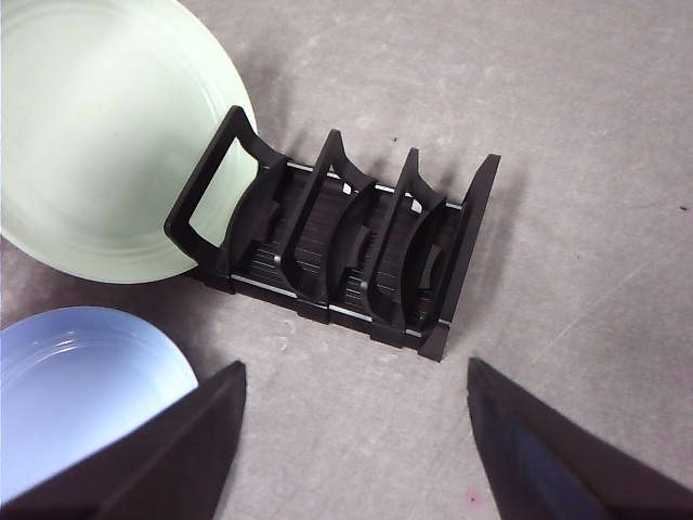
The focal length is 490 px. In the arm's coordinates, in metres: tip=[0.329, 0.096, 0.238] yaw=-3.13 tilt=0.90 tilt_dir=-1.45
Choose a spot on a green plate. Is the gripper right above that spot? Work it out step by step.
Green plate: pixel (99, 141)
Spot straight below the gripper: (399, 473)
Error right in the image ≈ -0.188 m
Error up in the image ≈ 0.194 m
Image right, in the arm's axes = (cos(yaw), sin(yaw)) = (cos(-3.13), sin(-3.13)) = (-1.000, -0.012)
Image up, in the arm's axes = (-sin(yaw), cos(yaw)) = (0.012, -1.000)
Move = error right × image right + error up × image up = -0.188 × (-1.000, -0.012) + 0.194 × (0.012, -1.000) = (0.190, -0.192) m
New position = tip + move = (0.329, 0.096) + (0.190, -0.192) = (0.519, -0.096) m
Distance to move = √(0.190² + (-0.192)²) = 0.270 m
Lined up (within 0.02 m)? 0.270 ≥ 0.02, so no
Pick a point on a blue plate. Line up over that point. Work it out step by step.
Blue plate: pixel (76, 390)
Spot straight below the gripper: (399, 473)
Error right in the image ≈ -0.218 m
Error up in the image ≈ 0.053 m
Image right, in the arm's axes = (cos(yaw), sin(yaw)) = (cos(-3.13), sin(-3.13)) = (-1.000, -0.012)
Image up, in the arm's axes = (-sin(yaw), cos(yaw)) = (0.012, -1.000)
Move = error right × image right + error up × image up = -0.218 × (-1.000, -0.012) + 0.053 × (0.012, -1.000) = (0.219, -0.050) m
New position = tip + move = (0.329, 0.096) + (0.219, -0.050) = (0.548, 0.046) m
Distance to move = √(0.219² + (-0.050)²) = 0.225 m
Already lined up (within 0.02 m)? 0.225 ≥ 0.02, so no
